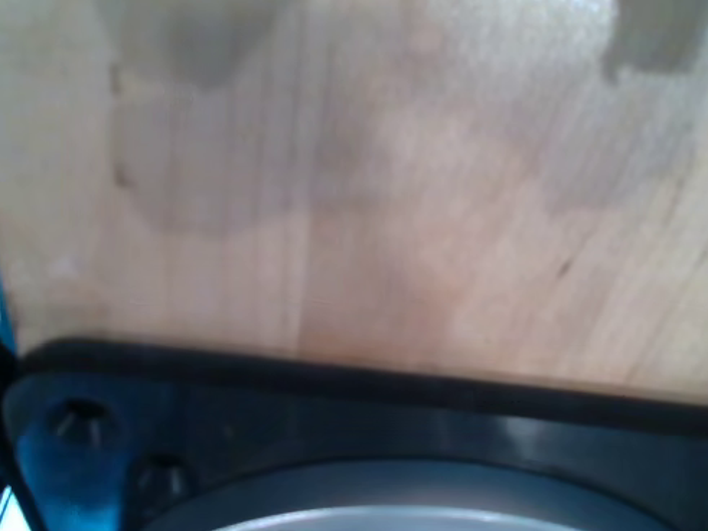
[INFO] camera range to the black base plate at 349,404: 136 mm
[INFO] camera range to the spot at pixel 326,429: 141 mm
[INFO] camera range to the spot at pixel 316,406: 137 mm
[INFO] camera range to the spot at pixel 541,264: 123 mm
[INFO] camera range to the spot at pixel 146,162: 113 mm
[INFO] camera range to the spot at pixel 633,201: 115 mm
